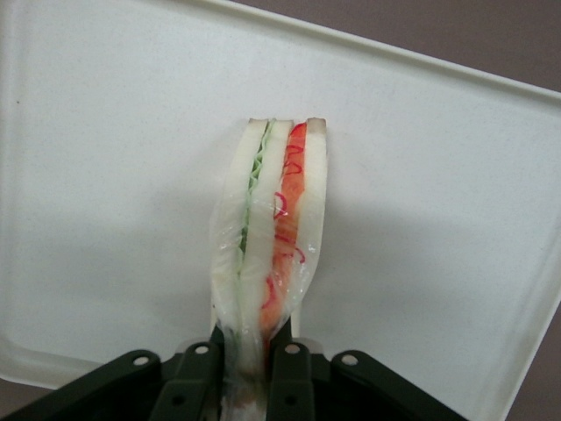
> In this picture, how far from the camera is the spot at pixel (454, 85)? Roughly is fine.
It's roughly 20 cm from the lens.
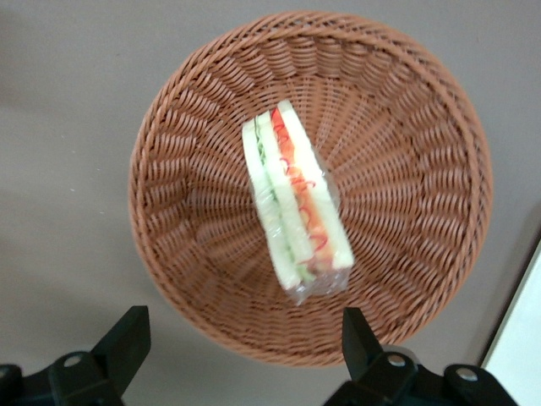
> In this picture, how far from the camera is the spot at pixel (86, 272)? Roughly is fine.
It's roughly 35 cm from the lens.
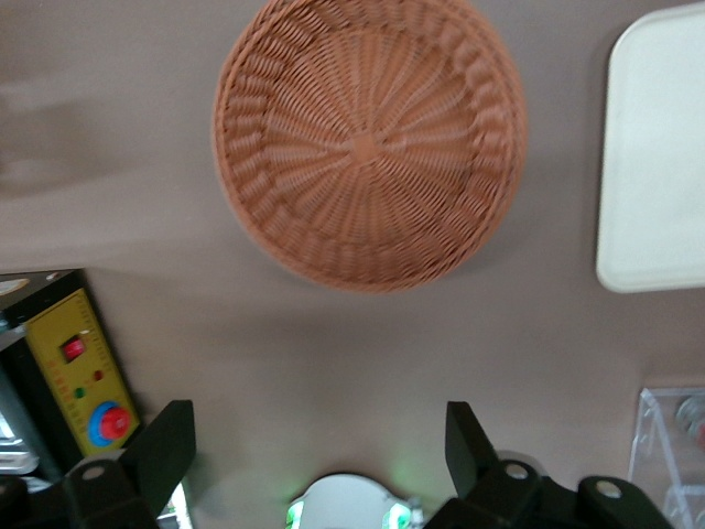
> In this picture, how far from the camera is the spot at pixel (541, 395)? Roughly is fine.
It's roughly 54 cm from the lens.
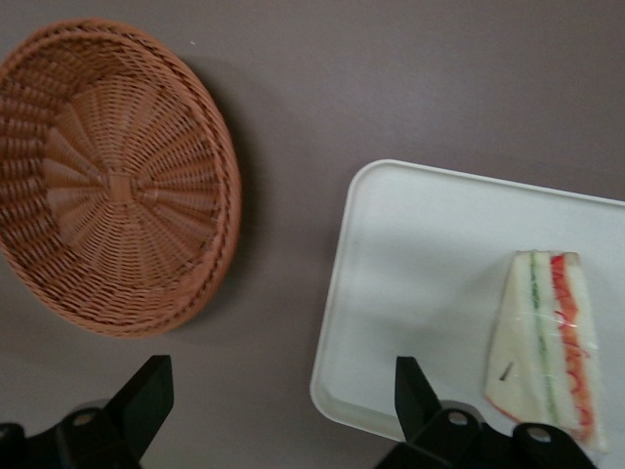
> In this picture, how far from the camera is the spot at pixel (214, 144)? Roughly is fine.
It's roughly 31 cm from the lens.
